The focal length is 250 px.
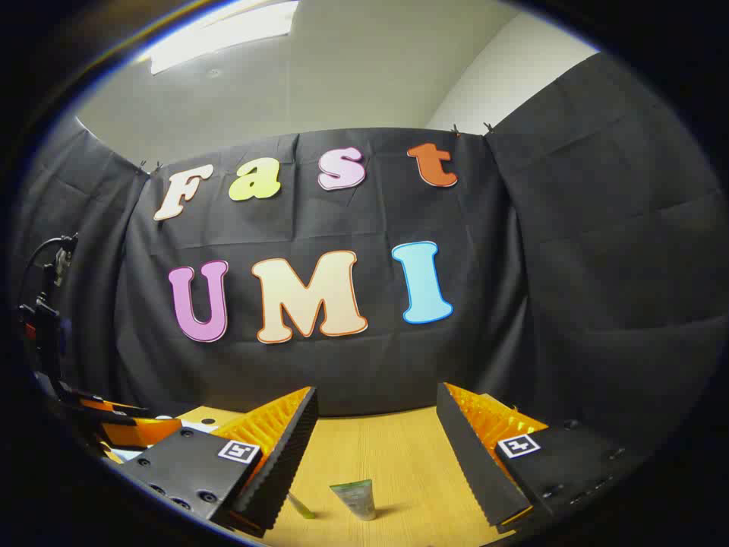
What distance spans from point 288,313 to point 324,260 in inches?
8.92

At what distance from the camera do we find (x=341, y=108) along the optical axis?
192.6 cm

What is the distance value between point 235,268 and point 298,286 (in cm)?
24.8

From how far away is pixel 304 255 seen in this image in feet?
2.610

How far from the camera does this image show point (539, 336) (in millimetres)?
700

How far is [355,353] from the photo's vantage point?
2.368 ft

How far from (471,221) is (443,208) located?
0.404 feet

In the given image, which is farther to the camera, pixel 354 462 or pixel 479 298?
pixel 479 298

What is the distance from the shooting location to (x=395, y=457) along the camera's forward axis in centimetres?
44.0

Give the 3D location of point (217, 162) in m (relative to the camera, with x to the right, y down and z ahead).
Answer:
(-0.716, -0.608, 0.904)

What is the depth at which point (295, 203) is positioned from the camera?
853mm

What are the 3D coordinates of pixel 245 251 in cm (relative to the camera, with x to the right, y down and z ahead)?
(-41.8, -9.1, 78.5)

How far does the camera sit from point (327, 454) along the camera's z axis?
0.472 meters

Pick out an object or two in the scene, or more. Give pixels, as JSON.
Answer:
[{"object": "small soft-plastic green tube", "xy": [355, 497]}]

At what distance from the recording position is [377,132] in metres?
0.985

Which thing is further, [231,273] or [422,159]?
[422,159]

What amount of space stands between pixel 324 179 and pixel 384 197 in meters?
0.252

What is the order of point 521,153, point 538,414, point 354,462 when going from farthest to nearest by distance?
1. point 521,153
2. point 538,414
3. point 354,462
